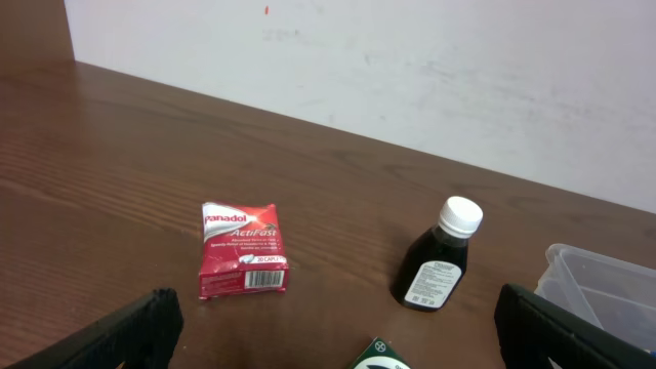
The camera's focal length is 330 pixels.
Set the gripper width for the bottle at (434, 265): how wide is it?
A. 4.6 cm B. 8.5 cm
A
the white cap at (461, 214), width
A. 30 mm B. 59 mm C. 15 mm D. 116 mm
A
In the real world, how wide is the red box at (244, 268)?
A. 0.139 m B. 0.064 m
B
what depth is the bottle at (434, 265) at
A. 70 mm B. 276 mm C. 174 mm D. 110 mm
B
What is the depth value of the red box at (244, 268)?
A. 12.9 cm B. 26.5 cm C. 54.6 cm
B
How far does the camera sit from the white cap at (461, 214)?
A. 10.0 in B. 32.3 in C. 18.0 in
A
